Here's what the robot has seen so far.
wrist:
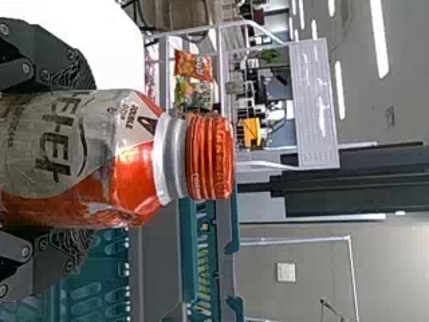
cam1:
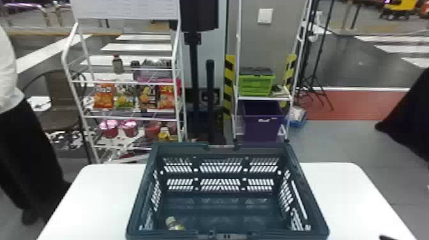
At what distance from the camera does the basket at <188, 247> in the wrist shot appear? Its depth is about 0.8 ft.
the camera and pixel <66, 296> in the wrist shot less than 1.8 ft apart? Yes
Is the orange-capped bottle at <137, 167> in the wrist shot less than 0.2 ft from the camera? No
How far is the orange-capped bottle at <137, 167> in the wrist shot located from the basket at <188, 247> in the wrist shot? My estimate is 0.5 ft.
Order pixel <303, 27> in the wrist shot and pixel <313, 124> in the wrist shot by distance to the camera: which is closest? Looks like pixel <313, 124> in the wrist shot.
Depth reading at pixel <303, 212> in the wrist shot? The camera is 5.1 ft from pixel <303, 212> in the wrist shot.
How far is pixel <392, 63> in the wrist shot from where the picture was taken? That's 12.6 ft.
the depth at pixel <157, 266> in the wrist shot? Depth: 0.8 ft.
